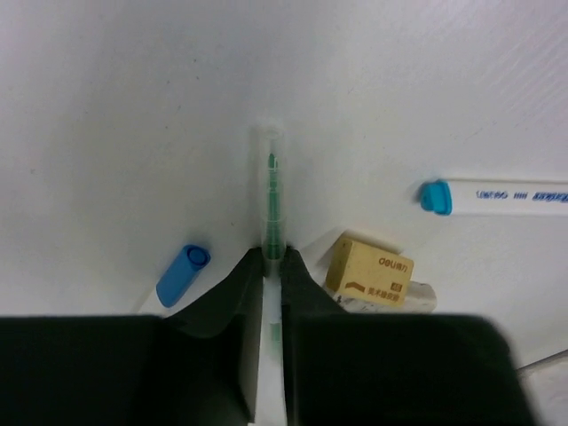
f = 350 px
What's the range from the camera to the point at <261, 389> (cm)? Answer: About 24.1 centimetres.
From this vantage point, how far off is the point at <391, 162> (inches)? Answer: I'd estimate 4.8 inches.
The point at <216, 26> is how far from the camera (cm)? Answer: Roughly 8.9 centimetres from the viewpoint.
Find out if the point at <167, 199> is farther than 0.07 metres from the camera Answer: yes
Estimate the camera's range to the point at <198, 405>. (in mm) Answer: That's 54 millimetres.
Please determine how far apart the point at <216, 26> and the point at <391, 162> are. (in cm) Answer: About 7.1 centimetres apart.
